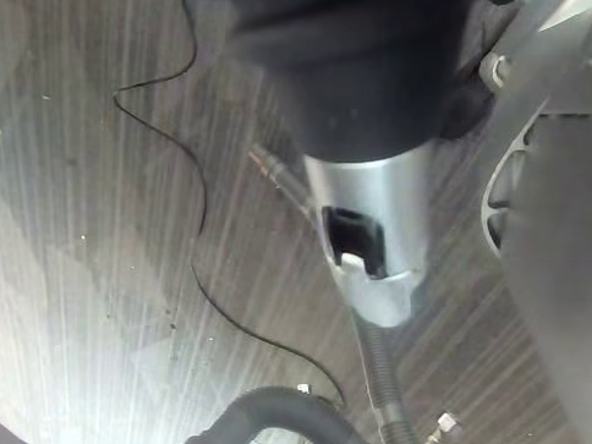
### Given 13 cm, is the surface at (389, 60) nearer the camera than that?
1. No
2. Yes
2.

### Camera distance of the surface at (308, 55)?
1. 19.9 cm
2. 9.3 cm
2.

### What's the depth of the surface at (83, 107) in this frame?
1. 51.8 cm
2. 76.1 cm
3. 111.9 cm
2.

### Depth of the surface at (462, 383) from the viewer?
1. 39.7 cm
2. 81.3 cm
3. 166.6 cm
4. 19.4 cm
2.

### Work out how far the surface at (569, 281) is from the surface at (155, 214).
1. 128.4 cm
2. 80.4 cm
2.

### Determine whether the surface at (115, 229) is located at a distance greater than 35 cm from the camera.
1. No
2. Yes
2.

